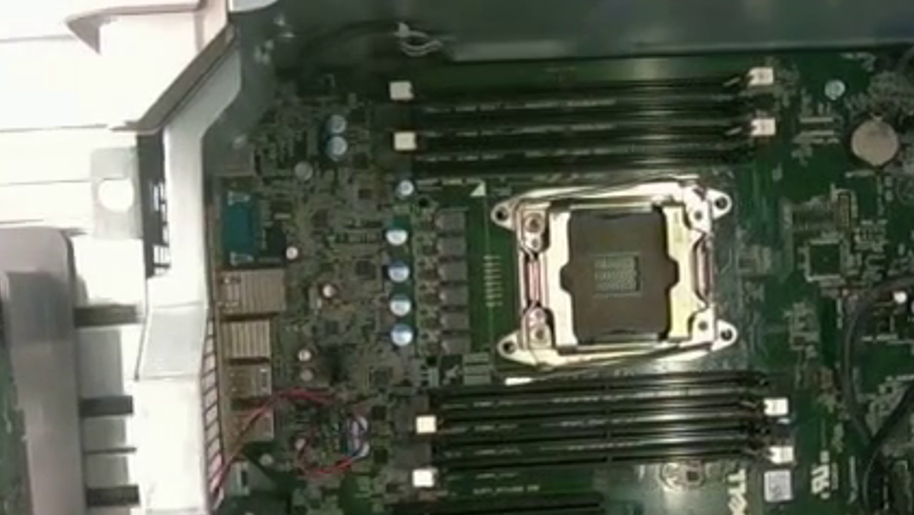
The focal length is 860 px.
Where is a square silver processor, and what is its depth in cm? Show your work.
Pixel: (615, 261)
Opposite edges: (519, 279), (712, 267)
Apparent size = sqrt((712 - 519)^2 + (279 - 267)^2) = 193 px
Real size ≈ 8.2 cm
Distance from the camera = focal length * real size / apparent size = 860 * 8.2 / 193 = 36.5 cm
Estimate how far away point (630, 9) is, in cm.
29.9
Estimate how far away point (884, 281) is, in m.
0.351
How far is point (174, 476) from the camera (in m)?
0.209
